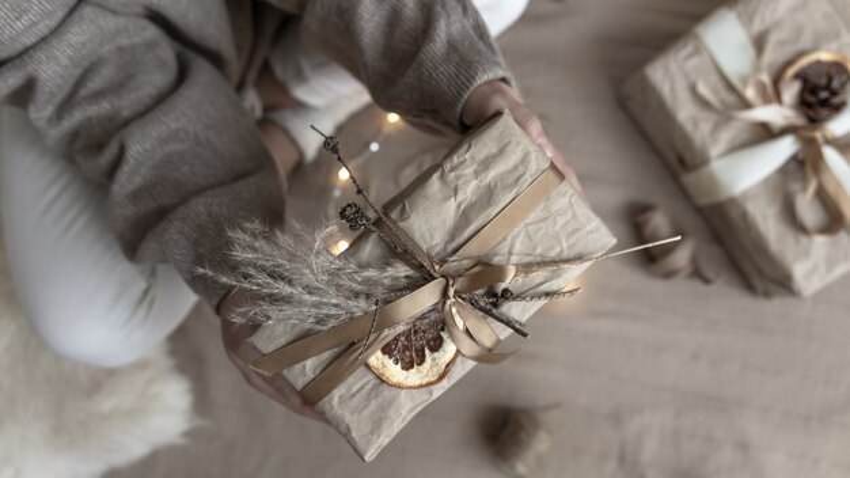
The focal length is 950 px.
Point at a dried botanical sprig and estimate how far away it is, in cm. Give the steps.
Location: (304, 276)
Opposite edges: (201, 270), (421, 284)
Size in the image = √((421 - 201)² + (284 - 270)²) = 220 px
Real size ≈ 15.1 cm
Distance from the camera = focal length · real size / size in the image = 950 · 15.1 / 220 = 65.2 cm
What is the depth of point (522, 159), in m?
0.67
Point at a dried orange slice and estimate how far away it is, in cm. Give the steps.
Location: (416, 355)
Opposite edges: (378, 375), (448, 337)
Size in the image = √((448 - 378)² + (375 - 337)²) = 80 px
Real size ≈ 5.8 cm
Distance from the camera = focal length · real size / size in the image = 950 · 5.8 / 80 = 68.9 cm
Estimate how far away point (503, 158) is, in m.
0.67
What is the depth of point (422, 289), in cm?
64.9
